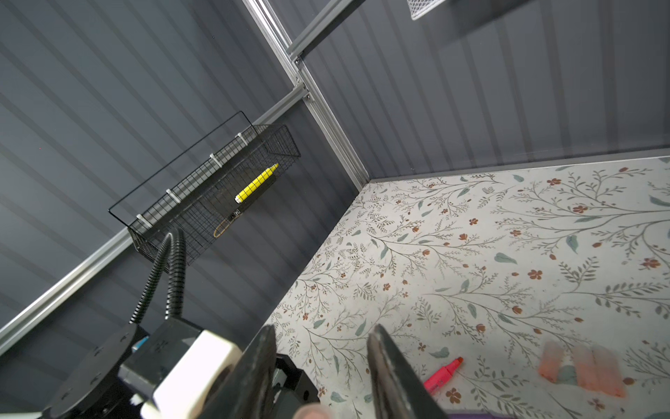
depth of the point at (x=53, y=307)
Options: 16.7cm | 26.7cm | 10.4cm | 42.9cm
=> 42.9cm
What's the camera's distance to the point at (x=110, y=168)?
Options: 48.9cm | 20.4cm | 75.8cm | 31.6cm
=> 48.9cm
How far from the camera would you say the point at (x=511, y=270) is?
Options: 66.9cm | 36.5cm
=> 36.5cm
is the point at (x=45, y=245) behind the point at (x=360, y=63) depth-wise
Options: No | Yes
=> No
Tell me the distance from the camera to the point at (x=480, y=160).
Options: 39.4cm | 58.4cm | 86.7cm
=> 58.4cm
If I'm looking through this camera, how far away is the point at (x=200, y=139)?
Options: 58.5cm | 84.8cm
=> 58.5cm
